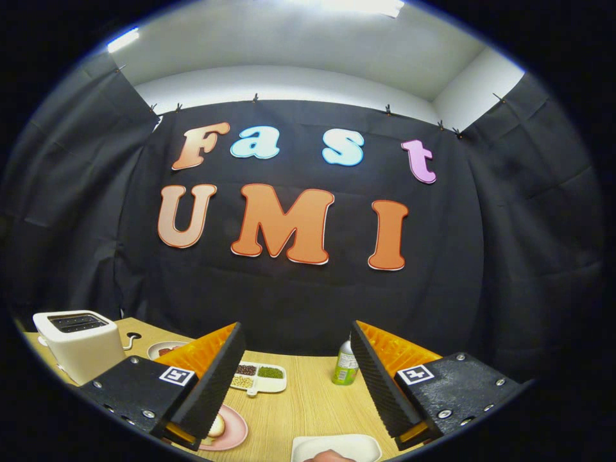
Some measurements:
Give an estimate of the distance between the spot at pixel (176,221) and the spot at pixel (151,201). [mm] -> Roughly 258 millimetres
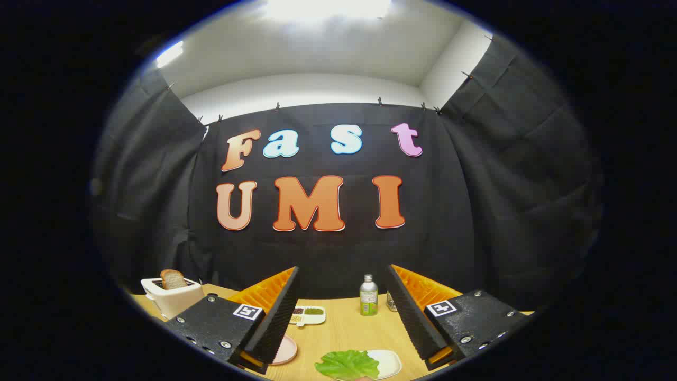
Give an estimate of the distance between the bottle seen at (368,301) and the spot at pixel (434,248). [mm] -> Roughly 549 millimetres
